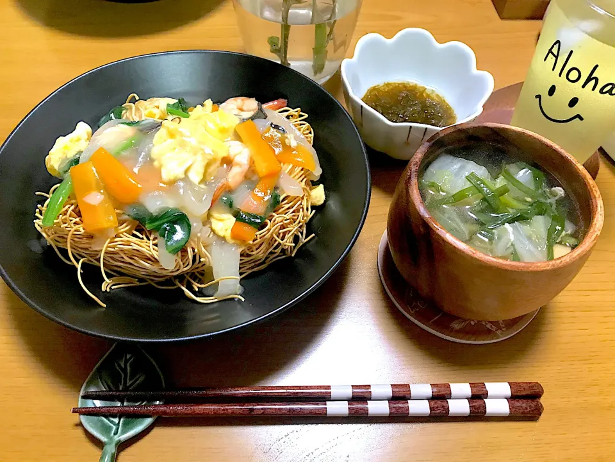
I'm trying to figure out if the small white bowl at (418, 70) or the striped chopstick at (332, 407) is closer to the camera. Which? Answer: the striped chopstick
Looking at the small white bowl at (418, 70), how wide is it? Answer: 3.8in
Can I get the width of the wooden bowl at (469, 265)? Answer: 3.8in
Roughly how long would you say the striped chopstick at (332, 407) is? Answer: 8.5in
